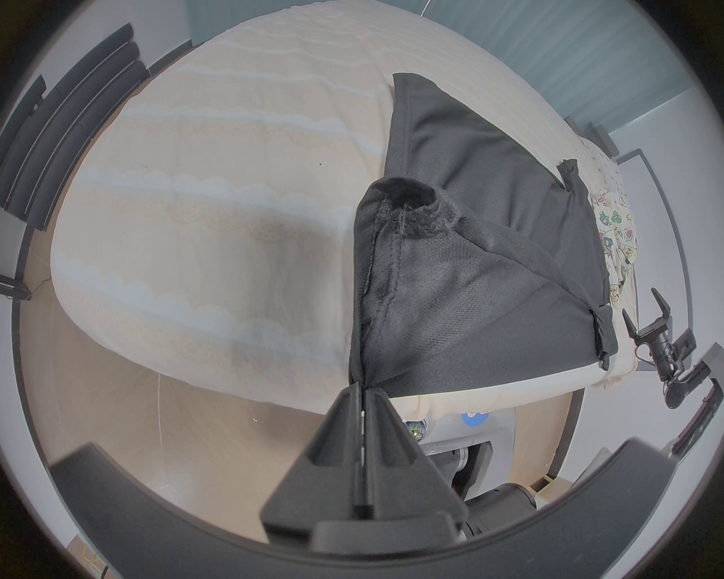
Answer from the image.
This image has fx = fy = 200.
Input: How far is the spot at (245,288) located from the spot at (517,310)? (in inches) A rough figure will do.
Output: Roughly 8in in a straight line.
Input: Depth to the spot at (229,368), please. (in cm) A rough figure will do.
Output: It's 9cm away.
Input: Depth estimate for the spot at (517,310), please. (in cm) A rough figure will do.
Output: 15cm from the camera.
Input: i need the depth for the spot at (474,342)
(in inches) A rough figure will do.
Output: 5in.
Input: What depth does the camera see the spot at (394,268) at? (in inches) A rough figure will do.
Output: Roughly 4in from the viewpoint.
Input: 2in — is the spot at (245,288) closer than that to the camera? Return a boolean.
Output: false
